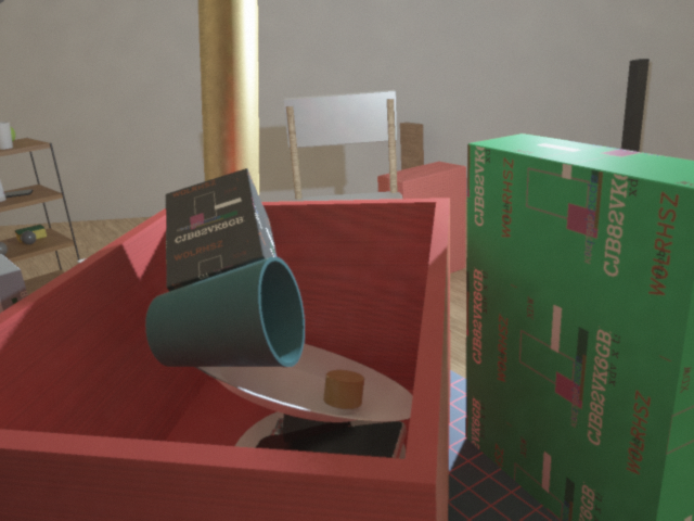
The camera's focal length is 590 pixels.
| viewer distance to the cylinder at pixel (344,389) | 19.7in |
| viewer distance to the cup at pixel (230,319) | 15.4in |
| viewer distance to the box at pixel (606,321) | 15.5in |
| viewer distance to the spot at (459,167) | 101.4in |
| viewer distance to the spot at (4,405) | 15.2in |
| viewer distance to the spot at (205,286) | 16.3in |
